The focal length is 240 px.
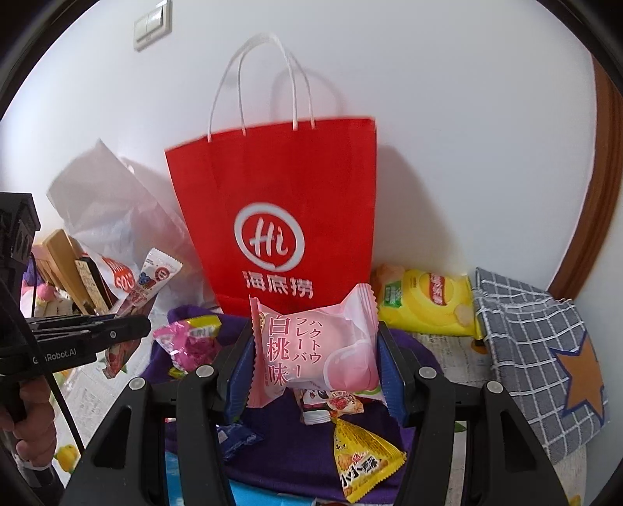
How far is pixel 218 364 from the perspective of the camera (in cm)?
7.8

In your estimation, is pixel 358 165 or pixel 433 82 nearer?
pixel 358 165

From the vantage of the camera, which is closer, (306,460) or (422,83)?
(306,460)

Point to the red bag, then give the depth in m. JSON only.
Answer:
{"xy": [280, 218], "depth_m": 0.238}

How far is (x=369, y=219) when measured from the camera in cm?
21.5

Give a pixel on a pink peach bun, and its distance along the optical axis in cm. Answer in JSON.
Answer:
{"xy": [315, 346], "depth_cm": 9.5}

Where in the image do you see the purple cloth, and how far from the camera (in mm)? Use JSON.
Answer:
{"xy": [296, 448], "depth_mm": 204}

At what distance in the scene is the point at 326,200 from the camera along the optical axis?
21.4 cm

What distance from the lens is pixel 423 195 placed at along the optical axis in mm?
316

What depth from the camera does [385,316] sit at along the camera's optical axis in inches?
12.26

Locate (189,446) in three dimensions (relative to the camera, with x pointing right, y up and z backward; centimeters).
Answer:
(-3.1, -4.5, -4.0)

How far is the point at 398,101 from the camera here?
0.24m

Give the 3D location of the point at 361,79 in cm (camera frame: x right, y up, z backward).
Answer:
(5.7, 23.4, -23.5)

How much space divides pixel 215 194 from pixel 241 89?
0.17m

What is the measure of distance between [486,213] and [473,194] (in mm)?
44

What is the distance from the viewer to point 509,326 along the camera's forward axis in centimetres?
26.3

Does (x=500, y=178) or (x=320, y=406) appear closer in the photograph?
(x=320, y=406)

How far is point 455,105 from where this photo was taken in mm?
227

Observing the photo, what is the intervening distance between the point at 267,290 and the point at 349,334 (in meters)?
0.22

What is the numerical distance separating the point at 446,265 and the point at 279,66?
1.329 feet
